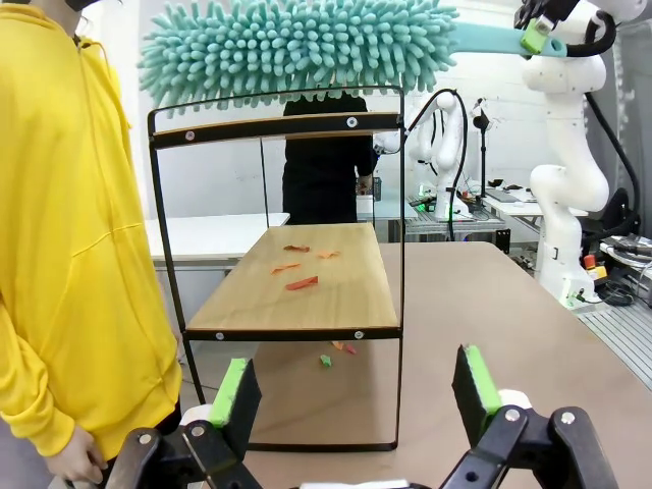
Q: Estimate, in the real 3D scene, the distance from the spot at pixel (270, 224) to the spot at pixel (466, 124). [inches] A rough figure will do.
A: It comes to 47 in.
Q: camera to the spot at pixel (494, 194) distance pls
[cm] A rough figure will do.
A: Maybe 240 cm.
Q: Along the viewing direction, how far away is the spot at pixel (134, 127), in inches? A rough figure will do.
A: Roughly 64 in.
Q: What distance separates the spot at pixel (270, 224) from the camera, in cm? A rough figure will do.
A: Roughly 147 cm from the viewpoint.
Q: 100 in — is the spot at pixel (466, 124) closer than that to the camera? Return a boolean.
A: true
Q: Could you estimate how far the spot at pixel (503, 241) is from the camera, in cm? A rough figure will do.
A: Its depth is about 197 cm.
